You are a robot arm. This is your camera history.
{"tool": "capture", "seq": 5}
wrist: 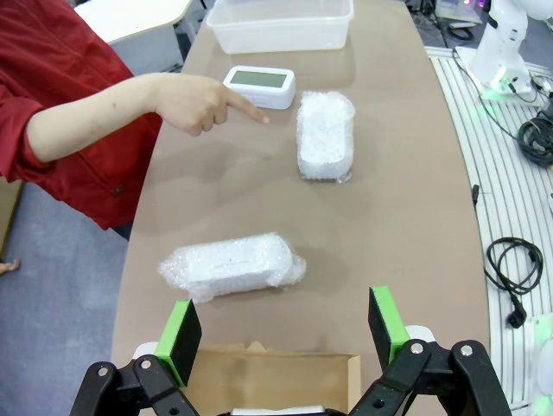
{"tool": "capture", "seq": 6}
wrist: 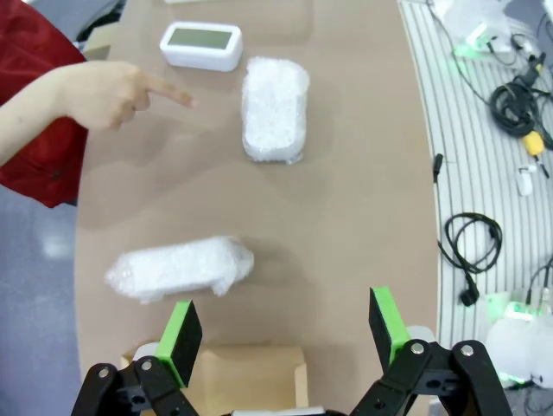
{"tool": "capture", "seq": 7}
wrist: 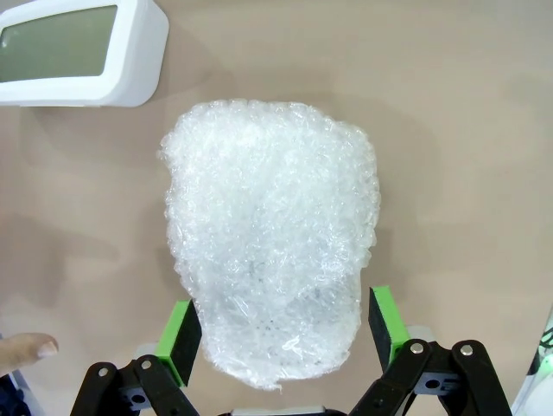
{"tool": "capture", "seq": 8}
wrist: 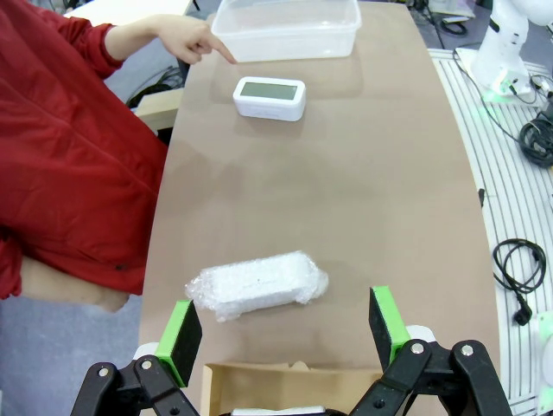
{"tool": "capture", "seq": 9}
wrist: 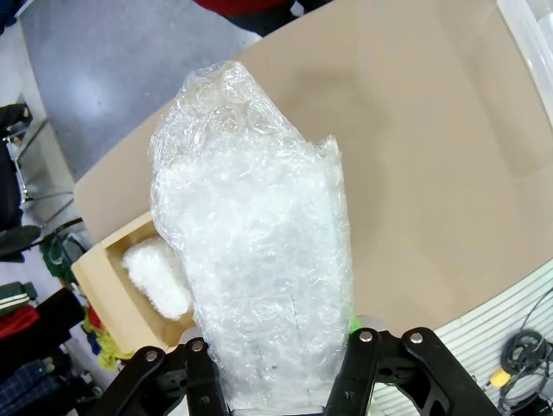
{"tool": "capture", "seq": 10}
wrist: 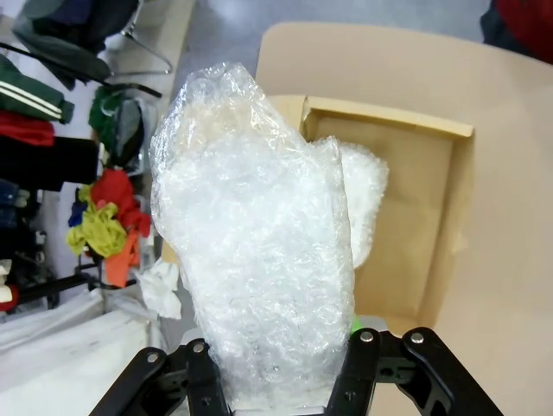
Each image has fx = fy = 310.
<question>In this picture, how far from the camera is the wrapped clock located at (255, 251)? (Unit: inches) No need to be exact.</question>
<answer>4 in</answer>
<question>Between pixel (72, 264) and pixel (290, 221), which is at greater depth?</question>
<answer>pixel (72, 264)</answer>
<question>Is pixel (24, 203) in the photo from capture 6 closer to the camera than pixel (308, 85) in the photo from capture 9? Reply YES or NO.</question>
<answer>NO</answer>
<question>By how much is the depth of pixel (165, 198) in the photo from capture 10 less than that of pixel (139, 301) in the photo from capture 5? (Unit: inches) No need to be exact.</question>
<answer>15 in</answer>
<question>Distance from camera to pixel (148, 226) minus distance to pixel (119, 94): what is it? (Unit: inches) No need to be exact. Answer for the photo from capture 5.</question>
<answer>6 in</answer>
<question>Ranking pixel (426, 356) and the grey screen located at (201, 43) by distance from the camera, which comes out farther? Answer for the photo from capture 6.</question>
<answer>the grey screen located at (201, 43)</answer>
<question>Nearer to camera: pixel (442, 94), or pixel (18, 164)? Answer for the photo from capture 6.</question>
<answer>pixel (18, 164)</answer>
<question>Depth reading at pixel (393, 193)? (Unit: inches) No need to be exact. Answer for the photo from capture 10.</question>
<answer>15 in</answer>
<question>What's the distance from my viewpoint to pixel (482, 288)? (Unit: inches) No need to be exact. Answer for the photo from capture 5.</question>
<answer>16 in</answer>
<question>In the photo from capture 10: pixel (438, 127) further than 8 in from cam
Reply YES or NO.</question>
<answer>YES</answer>
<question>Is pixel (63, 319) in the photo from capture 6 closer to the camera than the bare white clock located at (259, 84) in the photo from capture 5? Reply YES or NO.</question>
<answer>NO</answer>
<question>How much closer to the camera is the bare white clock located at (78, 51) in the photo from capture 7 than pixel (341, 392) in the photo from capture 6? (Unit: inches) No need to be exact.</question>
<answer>11 in</answer>
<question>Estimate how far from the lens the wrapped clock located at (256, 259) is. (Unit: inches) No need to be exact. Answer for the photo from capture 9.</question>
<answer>4 in</answer>
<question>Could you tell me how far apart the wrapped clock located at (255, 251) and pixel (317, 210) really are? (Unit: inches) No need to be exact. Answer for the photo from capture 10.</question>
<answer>1 in</answer>
